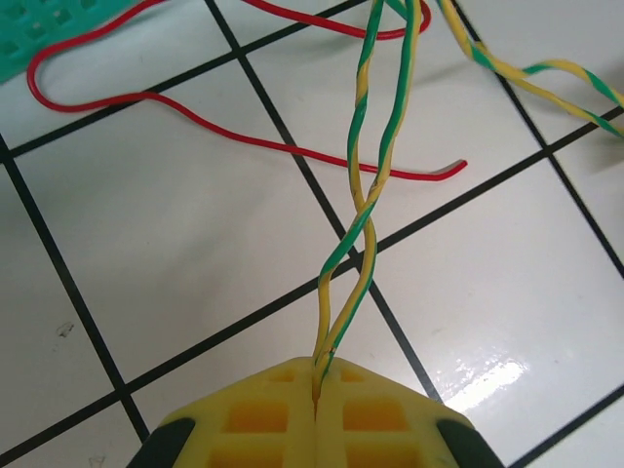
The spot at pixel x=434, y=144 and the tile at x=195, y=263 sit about 110 millimetres from each other.
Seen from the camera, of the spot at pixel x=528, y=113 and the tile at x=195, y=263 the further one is the spot at pixel x=528, y=113.
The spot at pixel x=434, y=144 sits 164 millimetres from the camera.
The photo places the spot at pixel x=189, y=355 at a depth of 143 millimetres.
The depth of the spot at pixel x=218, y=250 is 149 millimetres.
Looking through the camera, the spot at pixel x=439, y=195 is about 161 millimetres away.
